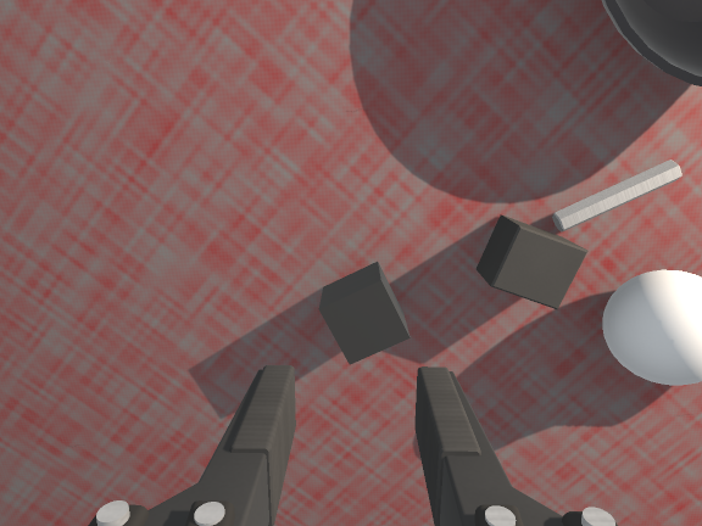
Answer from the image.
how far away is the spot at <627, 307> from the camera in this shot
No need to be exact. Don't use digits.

One hundred eighty-nine millimetres

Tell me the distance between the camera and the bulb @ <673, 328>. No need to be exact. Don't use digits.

One hundred seventy-six millimetres

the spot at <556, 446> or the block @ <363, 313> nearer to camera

The block @ <363, 313>

